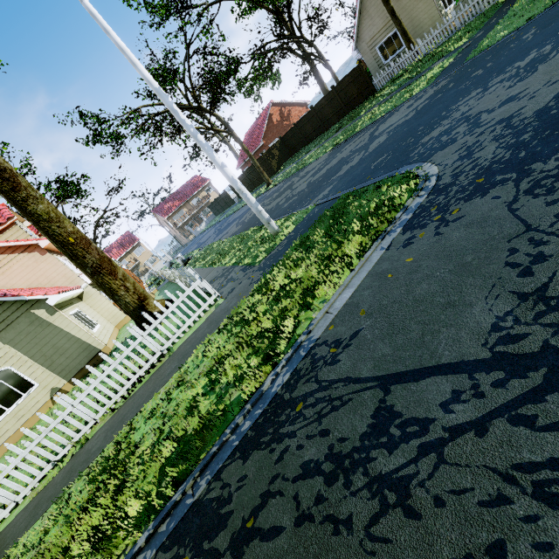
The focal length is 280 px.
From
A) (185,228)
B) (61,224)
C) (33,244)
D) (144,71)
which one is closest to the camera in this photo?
(144,71)

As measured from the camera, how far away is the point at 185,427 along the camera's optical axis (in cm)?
387

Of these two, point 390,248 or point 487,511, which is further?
point 390,248

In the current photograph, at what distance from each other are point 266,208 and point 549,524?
15.5 m

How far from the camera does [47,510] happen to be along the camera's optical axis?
15.6 ft

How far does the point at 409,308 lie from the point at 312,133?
28.2 metres

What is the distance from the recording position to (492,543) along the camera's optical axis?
1330 millimetres

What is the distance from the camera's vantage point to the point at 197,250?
25.0m

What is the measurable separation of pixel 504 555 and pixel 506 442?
1.69ft

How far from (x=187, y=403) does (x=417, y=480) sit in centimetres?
362

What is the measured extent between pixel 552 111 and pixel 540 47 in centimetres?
375

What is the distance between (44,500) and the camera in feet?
16.8

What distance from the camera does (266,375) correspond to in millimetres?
3615

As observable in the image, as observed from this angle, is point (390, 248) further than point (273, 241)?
No

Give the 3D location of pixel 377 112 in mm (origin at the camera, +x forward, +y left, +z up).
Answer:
(14078, -4949, 8425)

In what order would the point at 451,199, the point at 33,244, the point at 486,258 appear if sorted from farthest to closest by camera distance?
the point at 33,244 > the point at 451,199 > the point at 486,258

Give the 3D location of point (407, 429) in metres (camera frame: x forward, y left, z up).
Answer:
(1.97, -0.90, -1.06)

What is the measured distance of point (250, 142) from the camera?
43031mm

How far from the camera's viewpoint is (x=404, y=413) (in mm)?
2062

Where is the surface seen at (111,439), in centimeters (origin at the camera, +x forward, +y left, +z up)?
(523, 314, -300)

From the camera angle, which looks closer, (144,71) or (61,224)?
(144,71)

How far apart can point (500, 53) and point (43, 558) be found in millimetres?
13812

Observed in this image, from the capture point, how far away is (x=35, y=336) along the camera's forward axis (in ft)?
38.6
